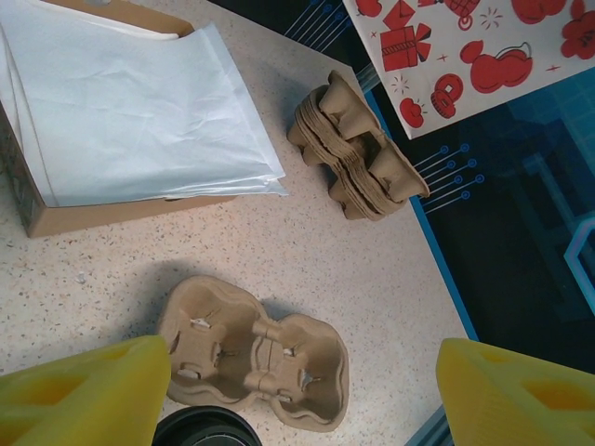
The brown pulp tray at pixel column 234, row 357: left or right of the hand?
left

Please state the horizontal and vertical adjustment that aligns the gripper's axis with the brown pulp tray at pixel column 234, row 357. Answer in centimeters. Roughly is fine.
6 to the left, then 19 down

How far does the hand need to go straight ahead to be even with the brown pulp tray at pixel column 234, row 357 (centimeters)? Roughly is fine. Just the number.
17

